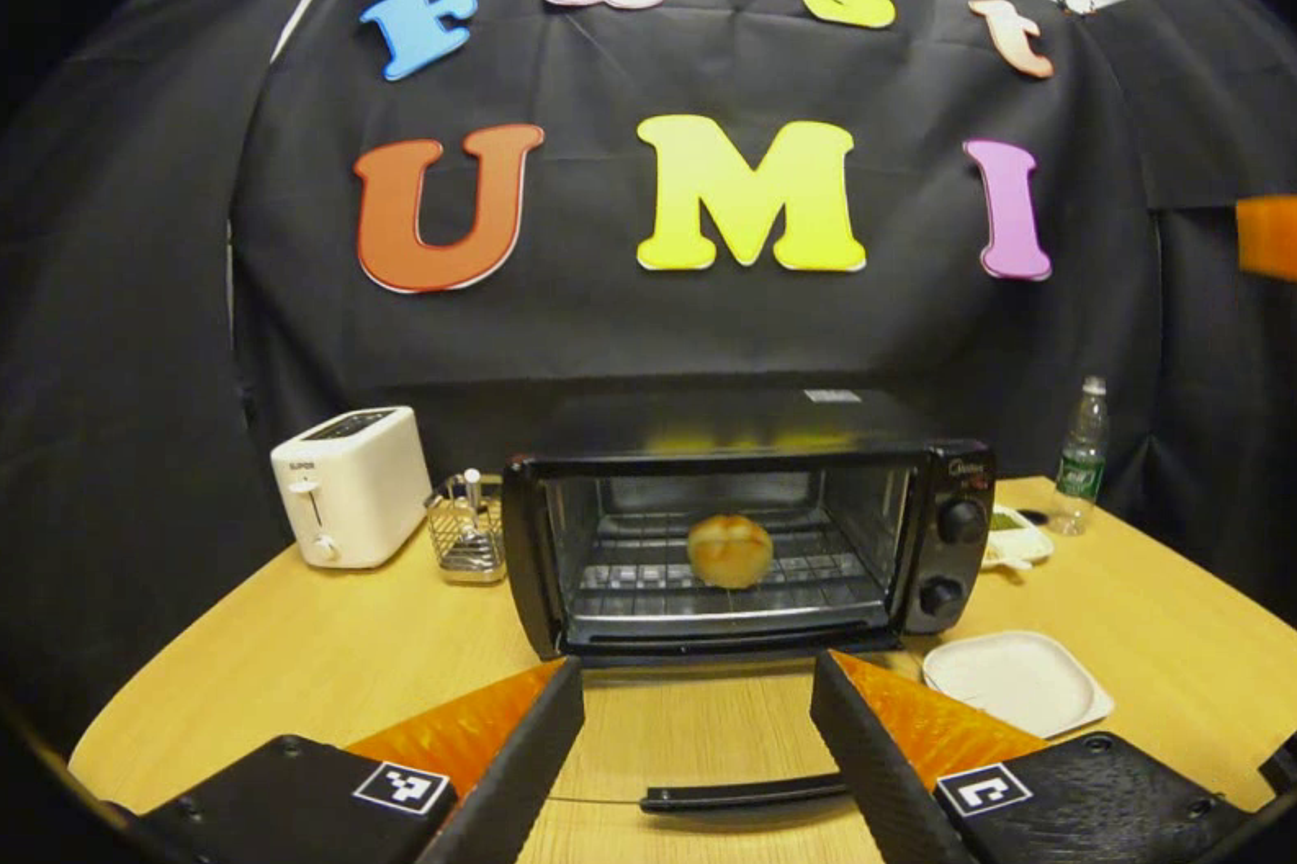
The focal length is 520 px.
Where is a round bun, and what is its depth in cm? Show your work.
Position in the image: (733, 552)
Edges: (687, 552), (772, 552)
Span in the image = 772 − 687 = 85 px
Real span ≈ 6.4 cm
Distance from the camera = focal length × real span / span in the image = 520 × 6.4 / 85 = 39.2 cm
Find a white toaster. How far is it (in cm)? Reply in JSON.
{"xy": [347, 481], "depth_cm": 42.6}
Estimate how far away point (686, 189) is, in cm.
65.6
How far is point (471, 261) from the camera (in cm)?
63.8
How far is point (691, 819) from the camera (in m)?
0.21
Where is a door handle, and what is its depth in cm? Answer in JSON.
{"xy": [740, 794], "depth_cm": 21.8}
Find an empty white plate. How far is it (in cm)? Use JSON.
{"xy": [1016, 681], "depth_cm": 29.4}
